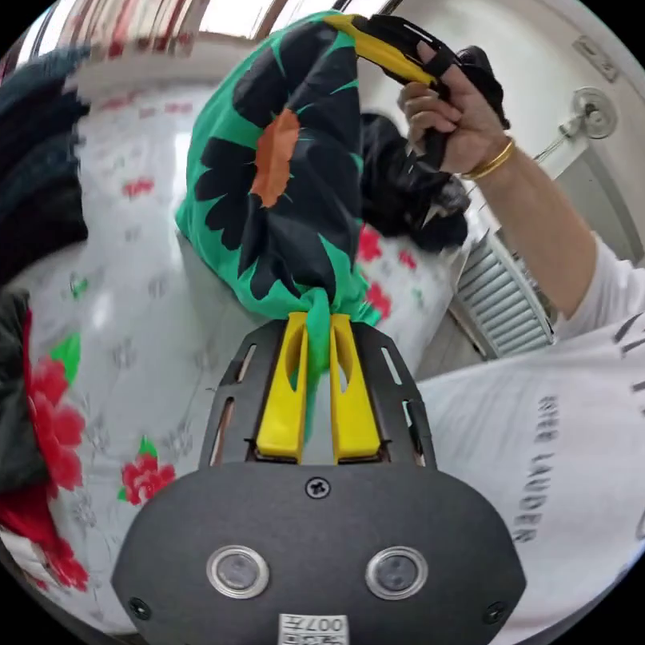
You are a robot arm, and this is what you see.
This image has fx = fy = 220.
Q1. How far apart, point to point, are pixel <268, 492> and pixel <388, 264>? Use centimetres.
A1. 57.7 centimetres

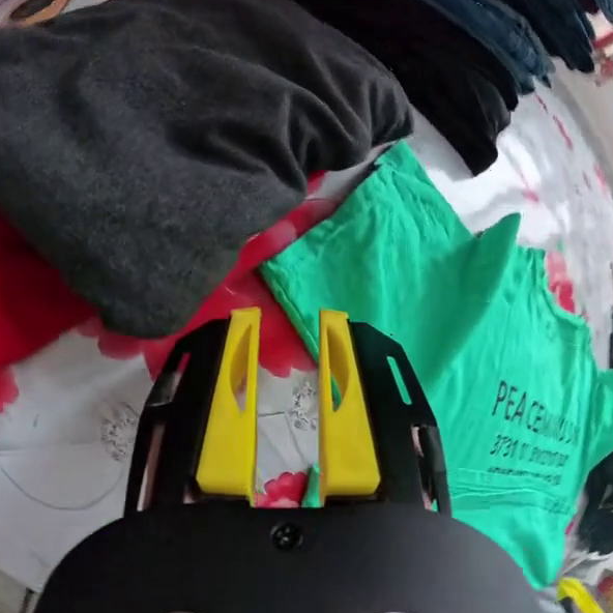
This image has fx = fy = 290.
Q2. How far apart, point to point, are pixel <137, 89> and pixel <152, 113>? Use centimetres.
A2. 1.7 centimetres

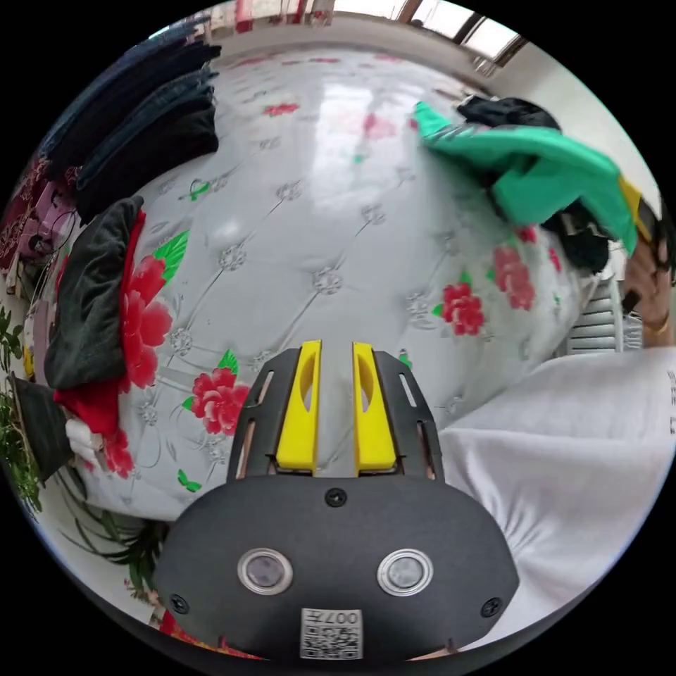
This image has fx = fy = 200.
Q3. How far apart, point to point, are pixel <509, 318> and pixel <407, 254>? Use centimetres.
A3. 20.0 centimetres

